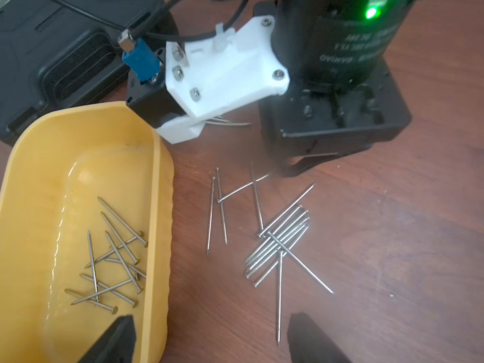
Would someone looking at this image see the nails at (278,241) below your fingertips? no
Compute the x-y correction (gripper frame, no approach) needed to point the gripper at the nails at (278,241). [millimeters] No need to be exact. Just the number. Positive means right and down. [+61, +53]
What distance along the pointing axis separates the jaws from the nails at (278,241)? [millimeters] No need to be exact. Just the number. 112
